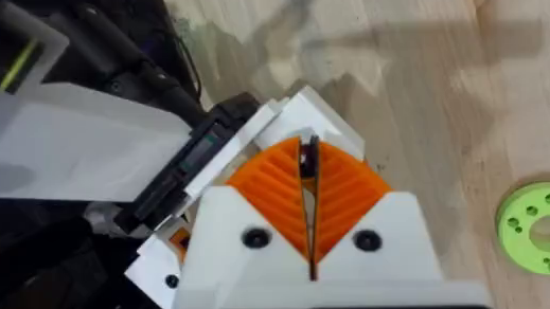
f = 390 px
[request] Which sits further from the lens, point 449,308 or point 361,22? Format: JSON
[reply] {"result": "point 361,22"}
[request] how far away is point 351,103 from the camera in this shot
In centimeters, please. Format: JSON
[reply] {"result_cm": 37.8}
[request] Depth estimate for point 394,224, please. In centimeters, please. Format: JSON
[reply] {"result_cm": 12.1}
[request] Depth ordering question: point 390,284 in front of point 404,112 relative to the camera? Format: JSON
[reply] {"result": true}
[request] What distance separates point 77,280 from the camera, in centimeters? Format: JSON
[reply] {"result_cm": 146.9}
